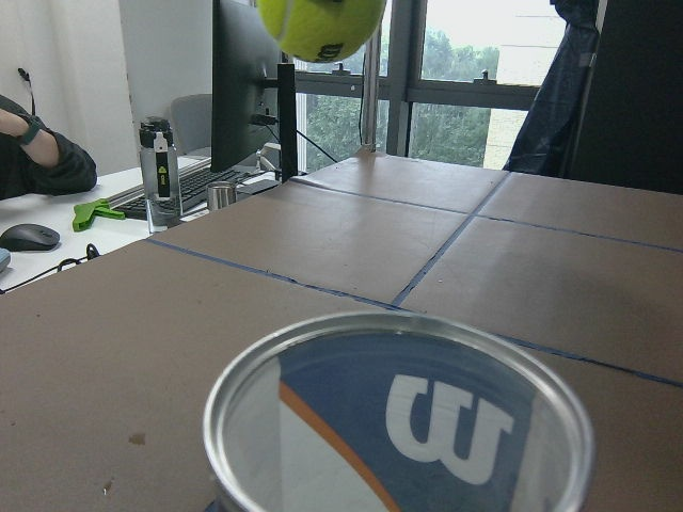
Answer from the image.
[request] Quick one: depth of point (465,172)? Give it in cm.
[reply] roughly 121.5cm
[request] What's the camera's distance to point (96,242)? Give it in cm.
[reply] roughly 98.6cm
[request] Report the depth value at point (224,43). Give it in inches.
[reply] roughly 36.2in
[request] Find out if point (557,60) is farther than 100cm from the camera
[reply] yes
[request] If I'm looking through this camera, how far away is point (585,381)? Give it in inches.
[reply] roughly 18.0in
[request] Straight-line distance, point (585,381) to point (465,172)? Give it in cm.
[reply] roughly 82.8cm
